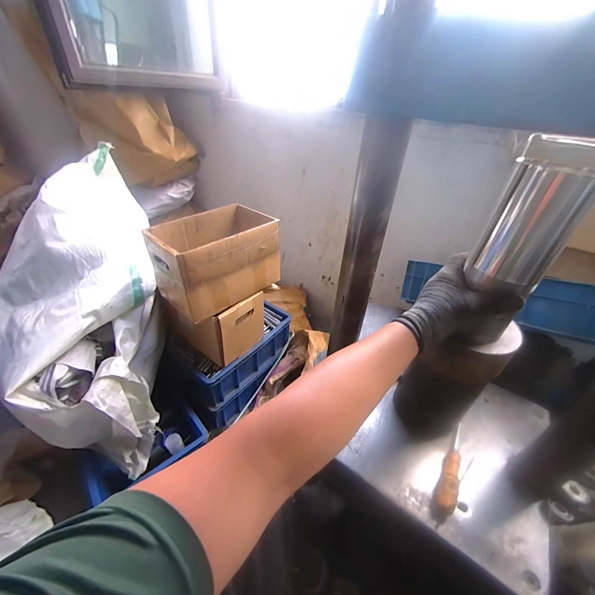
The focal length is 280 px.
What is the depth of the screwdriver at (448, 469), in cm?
50.0
